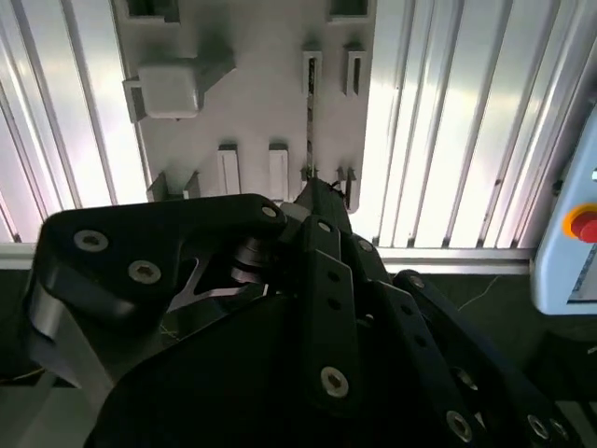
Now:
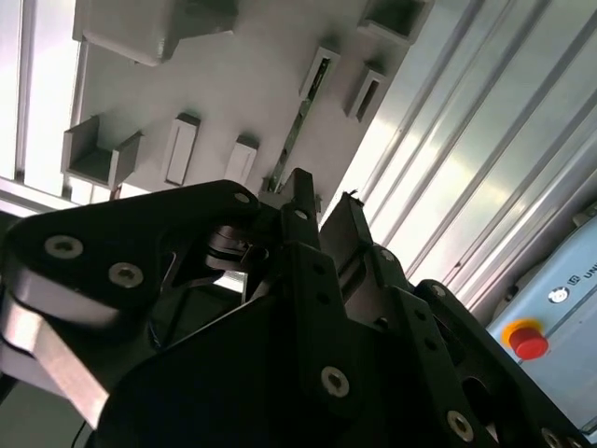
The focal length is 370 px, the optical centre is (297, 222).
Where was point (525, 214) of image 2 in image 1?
[542, 111]
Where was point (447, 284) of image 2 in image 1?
[495, 202]
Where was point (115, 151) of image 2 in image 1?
[185, 192]
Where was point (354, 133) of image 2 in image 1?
[358, 106]
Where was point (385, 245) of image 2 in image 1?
[424, 187]
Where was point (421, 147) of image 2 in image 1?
[421, 91]
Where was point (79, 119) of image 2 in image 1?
[151, 179]
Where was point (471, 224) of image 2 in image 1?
[494, 141]
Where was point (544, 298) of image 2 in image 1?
[588, 181]
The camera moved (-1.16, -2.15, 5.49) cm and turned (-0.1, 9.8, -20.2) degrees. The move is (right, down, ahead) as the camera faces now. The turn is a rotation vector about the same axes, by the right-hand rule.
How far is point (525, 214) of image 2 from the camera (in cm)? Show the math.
Same point in image 1: (542, 111)
Lens distortion: small
Without the rotation = (542, 111) rotated by (0.1, -9.8, 20.2) degrees = (481, 193)
Disparity in x = 481 - 525 = -44 px
Pixels from centre = 481 - 297 = 184 px
Depth = (focal length × move right - pixels from centre × move ahead) / disparity = (370 × (-1.16) - 184 × 5.49) / (-44) = (-429.2 - 1010.16) / (-44) = -1439.36 / (-44) = 32.7 cm
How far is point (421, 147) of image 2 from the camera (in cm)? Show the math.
Same point in image 1: (421, 91)
Lens distortion: small
Without the rotation = (421, 91) rotated by (0.1, -9.8, 20.2) degrees = (390, 134)
Disparity in x = 390 - 421 = -31 px
Pixels from centre = 390 - 297 = 93 px
Depth = (focal length × move right - pixels from centre × move ahead) / disparity = (370 × (-1.16) - 93 × 5.49) / (-31) = (-429.2 - 510.57) / (-31) = -939.77 / (-31) = 30.3 cm
